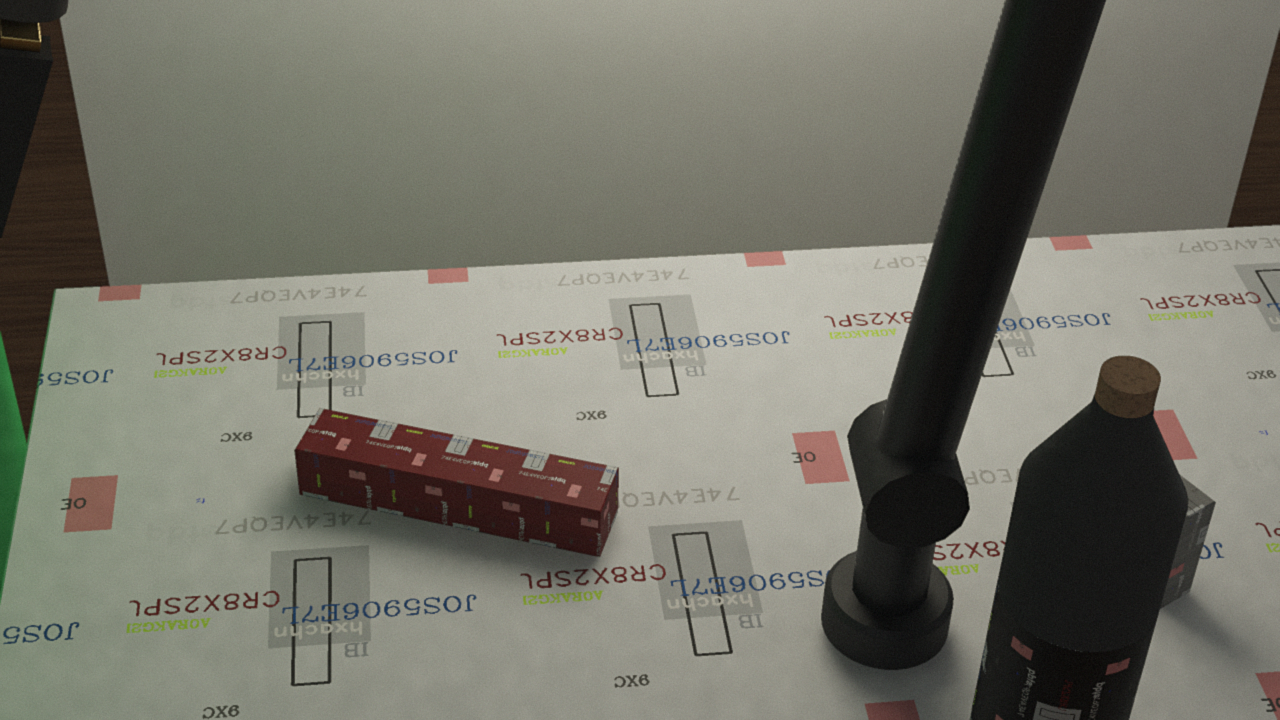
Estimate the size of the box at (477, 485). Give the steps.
Physical size ≈ 22.0 cm
Edge pixels: (295, 449), (617, 513)
Apparent size = √((617 - 295)² + (513 - 449)²) = 328 px
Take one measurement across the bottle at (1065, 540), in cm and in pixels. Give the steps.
Physical size ≈ 8.5 cm
Edge pixels: (1008, 529), (1172, 562)
Apparent size = √((1172 - 1008)² + (562 - 529)²) = 167 px
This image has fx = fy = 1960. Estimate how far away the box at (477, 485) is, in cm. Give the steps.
Distance = focal length · physical size / apparent size = 1960 · 22.0 / 328 = 131.5 cm
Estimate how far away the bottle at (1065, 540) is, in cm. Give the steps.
Distance = focal length · physical size / apparent size = 1960 · 8.5 / 167 = 99.8 cm
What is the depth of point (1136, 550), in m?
0.998
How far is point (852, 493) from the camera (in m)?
1.360
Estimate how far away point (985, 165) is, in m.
1.018
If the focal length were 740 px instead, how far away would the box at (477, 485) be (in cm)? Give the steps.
Distance = focal length · physical size / apparent size = 740 · 22.0 / 328 = 49.6 cm
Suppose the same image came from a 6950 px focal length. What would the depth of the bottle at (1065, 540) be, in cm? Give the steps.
Distance = focal length · physical size / apparent size = 6950 · 8.5 / 167 = 353.7 cm
